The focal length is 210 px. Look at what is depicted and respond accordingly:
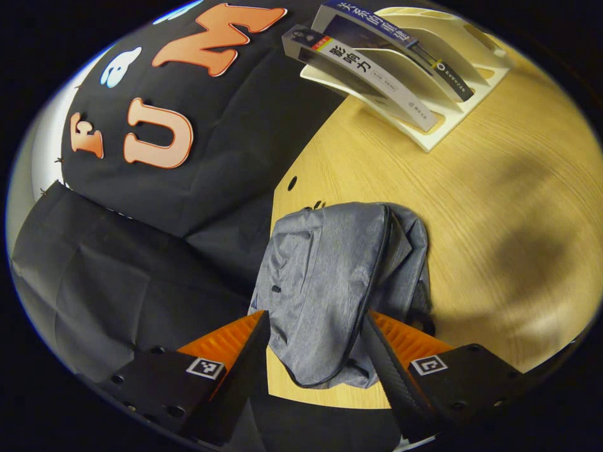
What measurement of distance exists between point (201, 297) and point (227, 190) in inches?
19.63

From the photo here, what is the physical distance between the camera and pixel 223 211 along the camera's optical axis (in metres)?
0.861

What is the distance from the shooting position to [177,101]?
17.85 inches

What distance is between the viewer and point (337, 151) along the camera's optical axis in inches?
18.25

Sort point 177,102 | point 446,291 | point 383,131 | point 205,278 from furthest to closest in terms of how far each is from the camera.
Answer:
point 205,278
point 177,102
point 383,131
point 446,291

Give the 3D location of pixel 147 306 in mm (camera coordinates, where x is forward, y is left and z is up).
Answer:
(551, 592, -341)

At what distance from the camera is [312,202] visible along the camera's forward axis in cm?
49.0

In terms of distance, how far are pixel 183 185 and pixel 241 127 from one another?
36.5 cm

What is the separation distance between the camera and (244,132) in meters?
0.609

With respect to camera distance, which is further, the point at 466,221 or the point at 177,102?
the point at 177,102

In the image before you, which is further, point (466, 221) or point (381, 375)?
point (466, 221)

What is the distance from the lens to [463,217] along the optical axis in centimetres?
15.6

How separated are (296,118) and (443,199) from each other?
1.914 ft

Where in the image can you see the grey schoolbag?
(330, 284)

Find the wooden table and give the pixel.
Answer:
(496, 208)

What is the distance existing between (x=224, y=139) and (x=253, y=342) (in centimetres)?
70.5

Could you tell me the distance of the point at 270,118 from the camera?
584 millimetres

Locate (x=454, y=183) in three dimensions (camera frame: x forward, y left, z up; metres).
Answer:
(0.177, -0.170, 0.056)

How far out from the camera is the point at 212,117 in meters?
0.537
